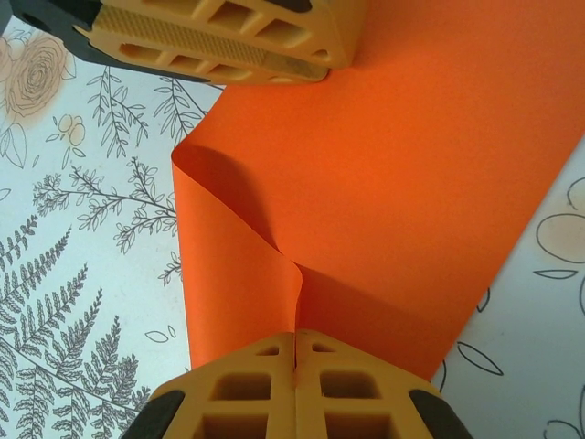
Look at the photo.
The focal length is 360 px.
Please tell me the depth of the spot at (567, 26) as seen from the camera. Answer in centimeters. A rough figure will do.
9 cm
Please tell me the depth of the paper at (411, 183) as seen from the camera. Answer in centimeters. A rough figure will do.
9 cm
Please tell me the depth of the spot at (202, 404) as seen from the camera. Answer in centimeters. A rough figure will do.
6 cm
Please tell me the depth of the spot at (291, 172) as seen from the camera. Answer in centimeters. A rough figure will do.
11 cm
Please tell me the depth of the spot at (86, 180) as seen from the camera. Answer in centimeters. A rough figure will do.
14 cm
